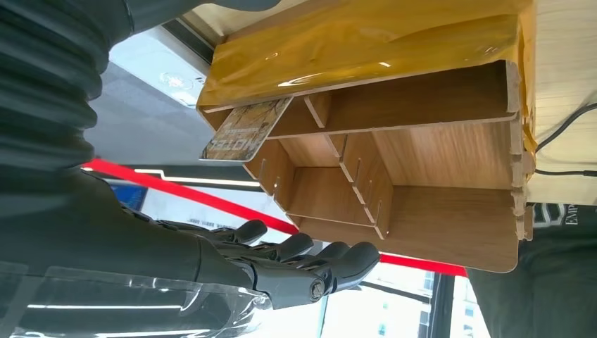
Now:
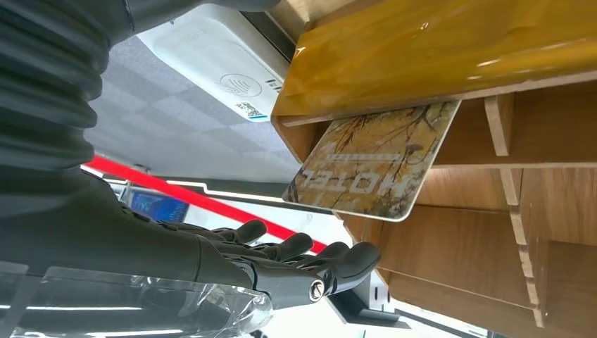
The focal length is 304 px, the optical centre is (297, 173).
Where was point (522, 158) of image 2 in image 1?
[331, 128]
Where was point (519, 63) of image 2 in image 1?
[311, 78]
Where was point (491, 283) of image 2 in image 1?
[353, 214]
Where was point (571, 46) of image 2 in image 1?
[328, 72]
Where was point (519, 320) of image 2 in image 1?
[373, 237]
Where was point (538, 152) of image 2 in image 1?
[337, 125]
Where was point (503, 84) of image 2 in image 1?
[306, 89]
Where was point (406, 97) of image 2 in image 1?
[267, 95]
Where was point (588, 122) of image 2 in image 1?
[357, 108]
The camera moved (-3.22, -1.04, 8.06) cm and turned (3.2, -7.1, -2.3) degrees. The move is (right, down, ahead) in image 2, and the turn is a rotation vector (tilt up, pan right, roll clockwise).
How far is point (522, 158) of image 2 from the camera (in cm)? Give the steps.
Match in image 1: (331, 128)
Lens distortion: small
Without the rotation = (331, 128) rotated by (-3.2, 7.1, 2.3) degrees = (371, 147)
Disparity in x = 371 − 522 = -151 px
Pixels from centre = 371 − 297 = 74 px
Depth = (focal length × move right − pixels from centre × move ahead) / disparity = (304 × (-3.22) − 74 × 8.06) / (-151) = (-978.88 − 596.44) / (-151) = -1575.32 / (-151) = 10.4 cm
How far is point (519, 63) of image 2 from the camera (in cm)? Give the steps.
Match in image 1: (311, 78)
Lens distortion: small
Without the rotation = (311, 78) rotated by (-3.2, 7.1, 2.3) degrees = (352, 97)
Disparity in x = 352 − 519 = -167 px
Pixels from centre = 352 − 297 = 55 px
Depth = (focal length × move right − pixels from centre × move ahead) / disparity = (304 × (-3.22) − 55 × 8.06) / (-167) = (-978.88 − 443.3) / (-167) = -1422.18 / (-167) = 8.5 cm
